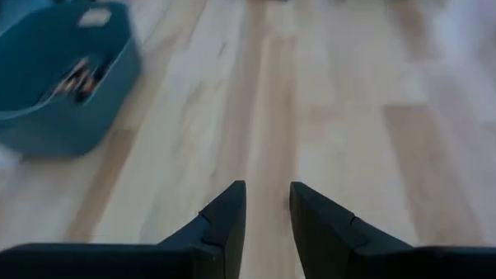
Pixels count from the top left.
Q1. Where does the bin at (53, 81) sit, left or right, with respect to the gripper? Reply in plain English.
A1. Relative to the gripper, the bin at (53, 81) is on the left.

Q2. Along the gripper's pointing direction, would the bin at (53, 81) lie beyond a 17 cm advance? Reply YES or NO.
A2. YES

